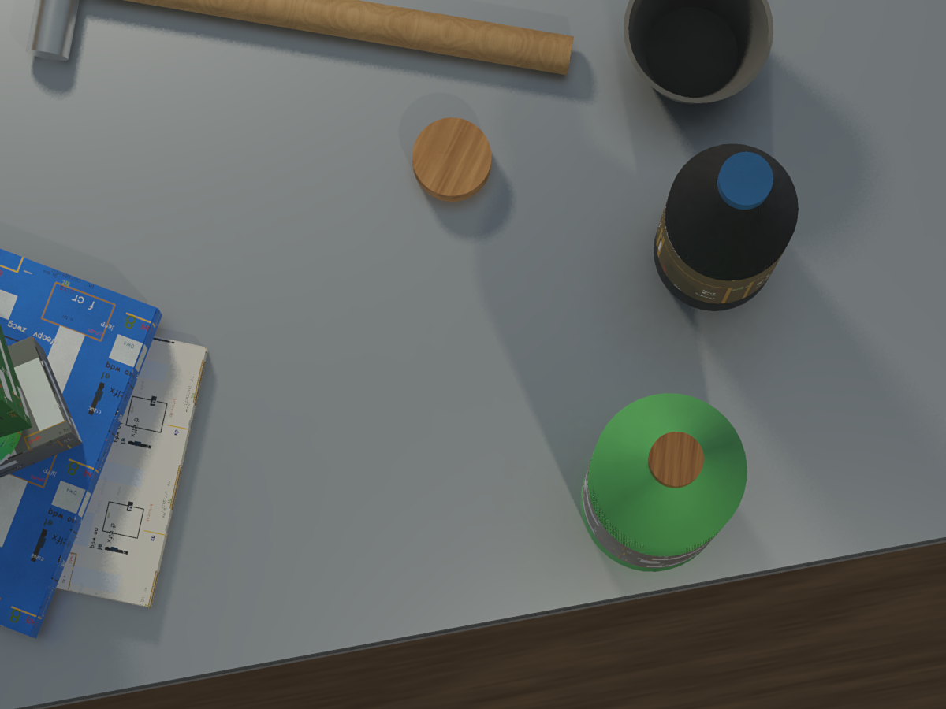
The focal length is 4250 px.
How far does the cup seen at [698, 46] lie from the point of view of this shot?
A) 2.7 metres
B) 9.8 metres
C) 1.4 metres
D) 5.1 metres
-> A) 2.7 metres
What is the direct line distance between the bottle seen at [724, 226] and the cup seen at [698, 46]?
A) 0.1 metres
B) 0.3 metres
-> B) 0.3 metres
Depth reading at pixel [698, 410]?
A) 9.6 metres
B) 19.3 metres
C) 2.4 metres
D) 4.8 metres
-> C) 2.4 metres
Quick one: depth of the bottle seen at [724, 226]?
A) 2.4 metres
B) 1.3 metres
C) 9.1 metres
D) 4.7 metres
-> A) 2.4 metres
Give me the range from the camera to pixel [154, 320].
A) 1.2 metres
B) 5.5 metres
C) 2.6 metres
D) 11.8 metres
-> C) 2.6 metres
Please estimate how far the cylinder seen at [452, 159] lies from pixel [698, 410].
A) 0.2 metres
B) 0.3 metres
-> B) 0.3 metres
